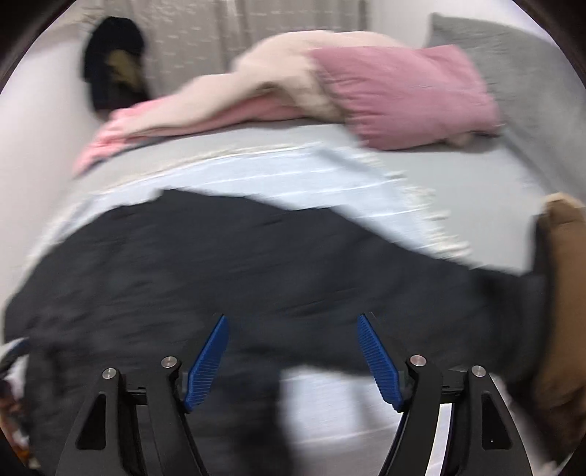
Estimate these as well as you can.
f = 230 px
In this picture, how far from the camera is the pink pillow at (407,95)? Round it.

43 centimetres

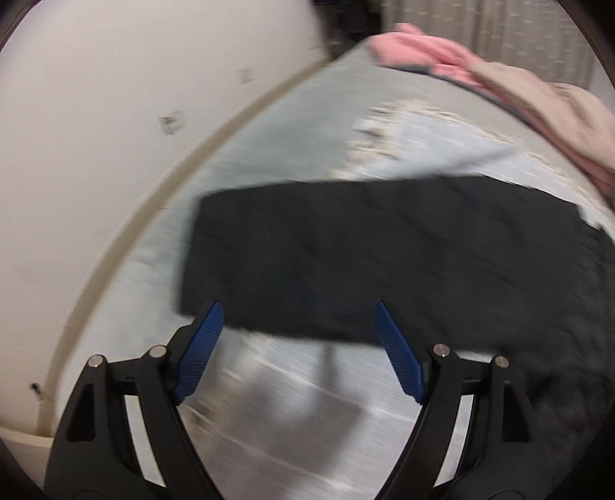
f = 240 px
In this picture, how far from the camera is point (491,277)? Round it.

15 centimetres

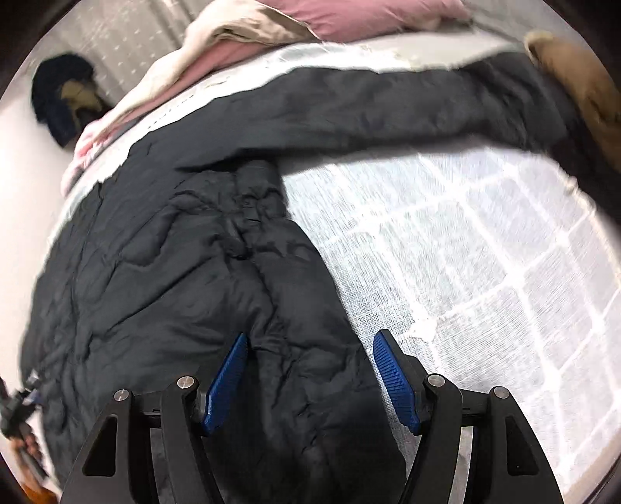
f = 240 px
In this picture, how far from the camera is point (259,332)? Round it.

11 centimetres

